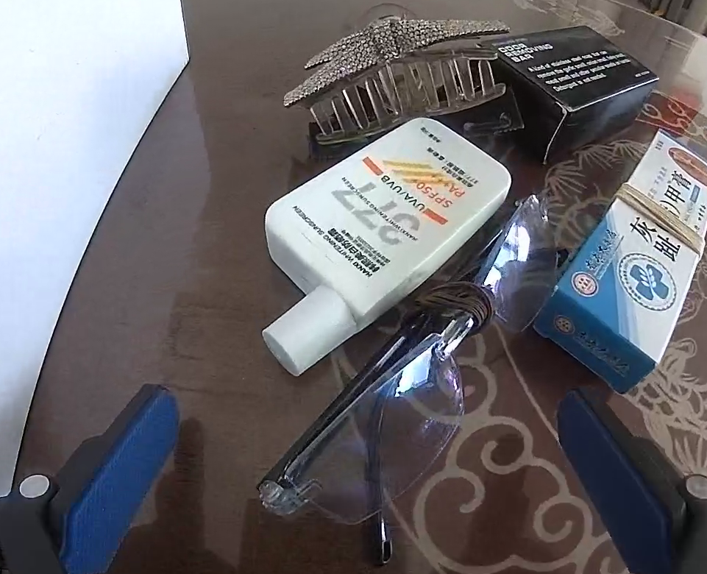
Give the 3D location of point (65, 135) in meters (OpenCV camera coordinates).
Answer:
(-0.098, -0.049, 0.125)

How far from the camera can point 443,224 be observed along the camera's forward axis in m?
0.14

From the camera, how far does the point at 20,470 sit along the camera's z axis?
0.10 meters

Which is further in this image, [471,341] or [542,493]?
[471,341]

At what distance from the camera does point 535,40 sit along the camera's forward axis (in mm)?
182

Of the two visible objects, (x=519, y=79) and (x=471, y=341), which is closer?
(x=471, y=341)

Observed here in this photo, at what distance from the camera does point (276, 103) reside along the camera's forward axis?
194mm

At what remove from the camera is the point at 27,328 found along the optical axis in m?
0.12

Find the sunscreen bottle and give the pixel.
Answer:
(384, 227)

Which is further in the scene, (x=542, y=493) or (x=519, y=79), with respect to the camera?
(x=519, y=79)

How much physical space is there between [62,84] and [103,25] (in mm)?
33

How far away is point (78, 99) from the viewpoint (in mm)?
127

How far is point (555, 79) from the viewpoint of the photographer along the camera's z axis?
164 mm

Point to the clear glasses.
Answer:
(384,397)

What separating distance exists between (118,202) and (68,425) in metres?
0.09

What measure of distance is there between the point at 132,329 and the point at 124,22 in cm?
12.2

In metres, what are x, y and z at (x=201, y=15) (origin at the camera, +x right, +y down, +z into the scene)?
(-0.101, -0.175, 0.246)

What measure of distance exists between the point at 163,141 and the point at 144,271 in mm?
67

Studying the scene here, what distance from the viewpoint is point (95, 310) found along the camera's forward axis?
13.5 cm
